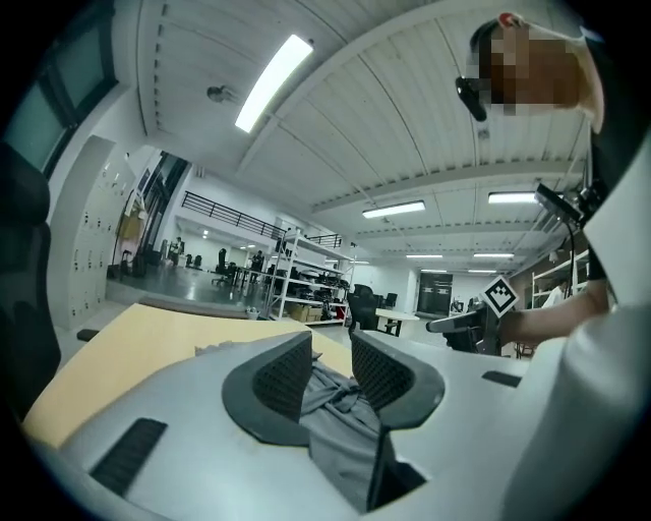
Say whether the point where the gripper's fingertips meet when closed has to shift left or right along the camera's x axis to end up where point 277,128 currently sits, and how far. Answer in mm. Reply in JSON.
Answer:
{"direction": "left", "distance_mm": 683}

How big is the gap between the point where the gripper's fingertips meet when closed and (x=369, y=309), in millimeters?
1801

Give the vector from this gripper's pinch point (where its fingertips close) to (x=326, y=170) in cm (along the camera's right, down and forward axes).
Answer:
(-4.6, -154.7, 224.2)

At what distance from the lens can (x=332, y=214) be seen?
3.94 metres

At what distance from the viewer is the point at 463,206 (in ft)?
7.38

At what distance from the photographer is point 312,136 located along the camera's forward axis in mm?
1712

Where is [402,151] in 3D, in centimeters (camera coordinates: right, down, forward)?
(96.2, -141.7, 164.0)

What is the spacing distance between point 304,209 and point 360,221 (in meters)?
1.52

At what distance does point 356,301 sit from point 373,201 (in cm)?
183.6

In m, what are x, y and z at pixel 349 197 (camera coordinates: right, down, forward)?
(0.424, -1.244, 2.943)

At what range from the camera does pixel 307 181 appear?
2.75 meters

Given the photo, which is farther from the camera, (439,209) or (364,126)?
(439,209)

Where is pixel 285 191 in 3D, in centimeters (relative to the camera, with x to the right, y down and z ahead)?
(-95.3, -151.2, 318.1)

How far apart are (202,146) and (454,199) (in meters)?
4.53

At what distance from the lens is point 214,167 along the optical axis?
2.13 m

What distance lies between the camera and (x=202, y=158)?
1957 mm

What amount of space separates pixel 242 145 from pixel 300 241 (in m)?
2.03

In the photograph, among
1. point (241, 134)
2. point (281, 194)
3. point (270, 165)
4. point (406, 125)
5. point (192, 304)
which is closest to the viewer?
point (406, 125)

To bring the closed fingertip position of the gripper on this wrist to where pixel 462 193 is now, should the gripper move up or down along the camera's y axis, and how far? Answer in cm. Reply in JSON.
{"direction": "up", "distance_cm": 115.9}

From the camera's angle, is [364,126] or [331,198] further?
[331,198]

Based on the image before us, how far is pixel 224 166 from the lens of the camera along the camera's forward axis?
2.25 m

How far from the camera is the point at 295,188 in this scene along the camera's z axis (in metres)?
3.06

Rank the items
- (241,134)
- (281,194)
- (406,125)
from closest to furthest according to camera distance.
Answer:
1. (406,125)
2. (241,134)
3. (281,194)

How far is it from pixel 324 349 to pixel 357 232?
4.51 m

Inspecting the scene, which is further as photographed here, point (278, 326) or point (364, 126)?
point (364, 126)

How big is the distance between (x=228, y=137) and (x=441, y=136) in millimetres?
2912

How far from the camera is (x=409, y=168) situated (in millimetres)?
1891
